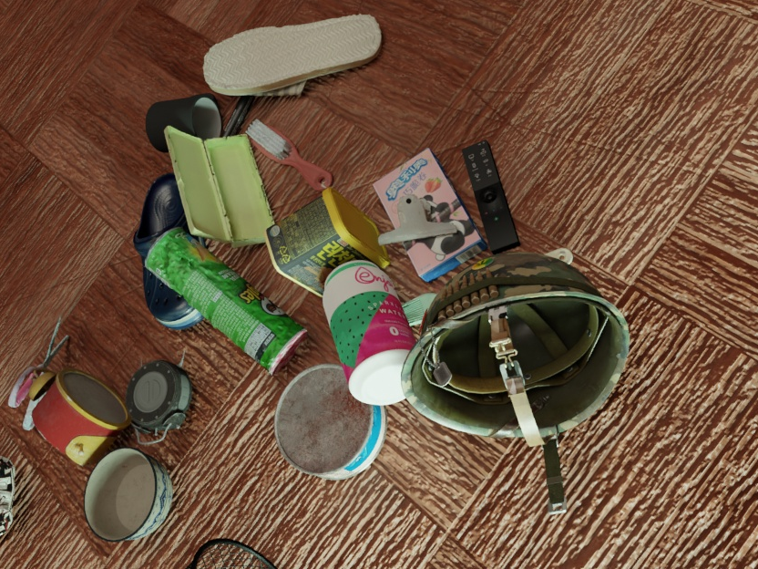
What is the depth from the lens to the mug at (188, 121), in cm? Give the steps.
Opposite edges: (145, 131), (219, 110)
Physical size across the view ≈ 11.7 cm
Apparent size = sqrt((219 - 145)^2 + (131 - 110)^2) = 77 px
Focal length ≈ 840 px
Distance from the camera = focal length * physical size / apparent size = 840 * 11.7 / 77 = 127.6 cm
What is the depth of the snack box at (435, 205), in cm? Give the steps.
Opposite edges: (392, 171), (451, 270)
Physical size across the view ≈ 14.4 cm
Apparent size = sqrt((451 - 392)^2 + (270 - 171)^2) = 115 px
Distance from the camera = focal length * physical size / apparent size = 840 * 14.4 / 115 = 105.2 cm
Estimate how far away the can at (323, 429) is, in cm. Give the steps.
Opposite edges: (330, 364), (331, 480)
Physical size across the view ≈ 13.7 cm
Apparent size = sqrt((331 - 330)^2 + (480 - 364)^2) = 116 px
Distance from the camera = focal length * physical size / apparent size = 840 * 13.7 / 116 = 99.2 cm
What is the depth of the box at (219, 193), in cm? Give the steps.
Opposite edges: (165, 128), (264, 242)
Physical size across the view ≈ 21.0 cm
Apparent size = sqrt((264 - 165)^2 + (242 - 128)^2) = 151 px
Distance from the camera = focal length * physical size / apparent size = 840 * 21.0 / 151 = 116.8 cm
